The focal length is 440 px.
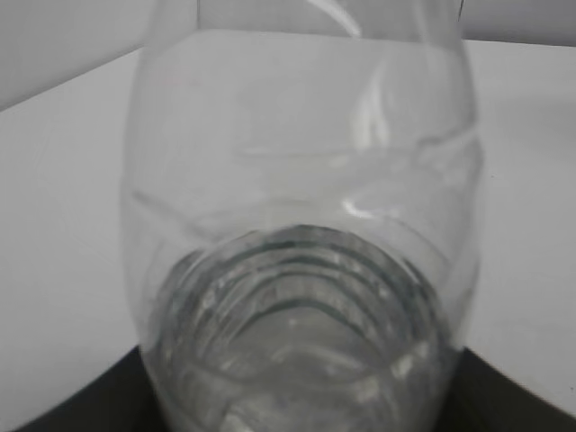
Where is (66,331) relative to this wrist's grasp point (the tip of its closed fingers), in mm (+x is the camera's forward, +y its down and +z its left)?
(56, 16, 90)

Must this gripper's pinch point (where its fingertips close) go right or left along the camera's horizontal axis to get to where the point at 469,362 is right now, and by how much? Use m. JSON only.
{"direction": "right", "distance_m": 0.033}

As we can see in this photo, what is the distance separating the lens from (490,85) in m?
0.420

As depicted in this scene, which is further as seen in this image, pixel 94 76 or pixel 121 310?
pixel 94 76

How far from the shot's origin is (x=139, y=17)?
1.802 ft

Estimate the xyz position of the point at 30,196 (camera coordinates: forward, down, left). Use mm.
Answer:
(260, -3, 150)

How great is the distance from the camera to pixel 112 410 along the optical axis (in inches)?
2.80

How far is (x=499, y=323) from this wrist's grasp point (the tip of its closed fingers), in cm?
10.3

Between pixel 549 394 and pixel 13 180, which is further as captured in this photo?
pixel 13 180

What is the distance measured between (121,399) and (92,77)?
0.439 meters

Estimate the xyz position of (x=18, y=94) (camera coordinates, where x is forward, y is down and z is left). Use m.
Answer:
(0.400, -0.096, 0.242)

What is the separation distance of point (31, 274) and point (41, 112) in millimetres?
219

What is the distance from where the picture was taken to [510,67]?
45.8cm

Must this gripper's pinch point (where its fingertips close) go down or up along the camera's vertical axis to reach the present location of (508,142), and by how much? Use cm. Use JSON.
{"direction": "up", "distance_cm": 7.7}

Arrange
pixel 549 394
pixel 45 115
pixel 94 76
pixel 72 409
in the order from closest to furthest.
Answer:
pixel 72 409
pixel 549 394
pixel 45 115
pixel 94 76

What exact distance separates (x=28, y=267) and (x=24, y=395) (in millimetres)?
73

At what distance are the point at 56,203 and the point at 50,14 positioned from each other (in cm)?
26.4

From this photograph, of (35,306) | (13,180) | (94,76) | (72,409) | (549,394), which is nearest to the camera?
(72,409)

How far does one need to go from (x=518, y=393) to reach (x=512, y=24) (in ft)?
2.081

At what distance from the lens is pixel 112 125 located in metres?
0.351

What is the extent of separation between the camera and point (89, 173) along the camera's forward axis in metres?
0.283

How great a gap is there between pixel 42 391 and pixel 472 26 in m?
0.639

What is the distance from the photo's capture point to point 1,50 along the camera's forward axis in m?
0.379

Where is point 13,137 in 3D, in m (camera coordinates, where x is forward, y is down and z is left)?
(0.330, -0.047, 0.203)

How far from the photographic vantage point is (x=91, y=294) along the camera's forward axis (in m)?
0.192

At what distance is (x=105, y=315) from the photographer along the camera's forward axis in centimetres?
18.2
